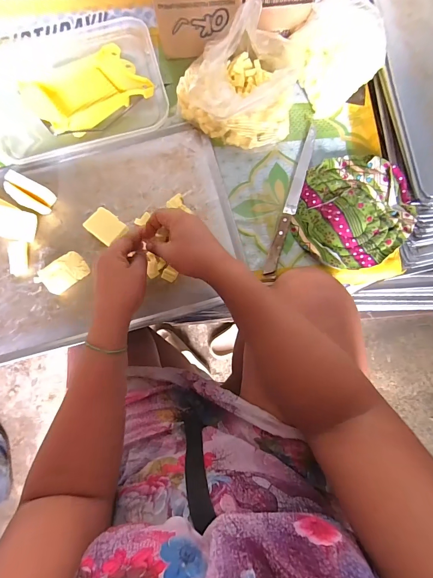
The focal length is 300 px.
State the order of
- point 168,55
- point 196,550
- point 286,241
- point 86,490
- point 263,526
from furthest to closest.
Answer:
point 168,55 > point 286,241 > point 86,490 > point 263,526 > point 196,550

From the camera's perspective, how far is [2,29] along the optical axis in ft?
1.904

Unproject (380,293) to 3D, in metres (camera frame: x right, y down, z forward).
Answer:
(0.389, 0.010, 0.720)

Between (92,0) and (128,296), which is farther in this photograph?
(92,0)

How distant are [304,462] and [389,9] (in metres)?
0.732

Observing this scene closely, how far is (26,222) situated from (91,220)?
113 mm

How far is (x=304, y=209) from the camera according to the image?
49.0 centimetres

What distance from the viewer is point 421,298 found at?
28.83 inches

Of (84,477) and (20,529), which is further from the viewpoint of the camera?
(84,477)

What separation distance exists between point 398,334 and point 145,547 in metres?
1.275

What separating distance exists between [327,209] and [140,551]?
47.2cm

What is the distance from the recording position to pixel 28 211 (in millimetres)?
497

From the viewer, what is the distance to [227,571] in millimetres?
227

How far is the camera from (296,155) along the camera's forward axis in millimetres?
517

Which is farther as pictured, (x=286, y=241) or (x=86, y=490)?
(x=286, y=241)

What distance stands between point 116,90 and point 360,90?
1.416 feet

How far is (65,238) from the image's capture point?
0.508 m

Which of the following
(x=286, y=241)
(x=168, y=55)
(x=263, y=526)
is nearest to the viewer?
(x=263, y=526)

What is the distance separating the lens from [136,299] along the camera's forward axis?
386mm

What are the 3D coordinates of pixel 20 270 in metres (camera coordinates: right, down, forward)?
(-0.315, -0.029, 0.489)

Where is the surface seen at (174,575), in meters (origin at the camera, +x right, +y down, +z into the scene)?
(-0.030, 0.206, 0.219)

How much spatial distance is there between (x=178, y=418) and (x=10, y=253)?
38.3cm

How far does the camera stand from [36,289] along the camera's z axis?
1.591 ft
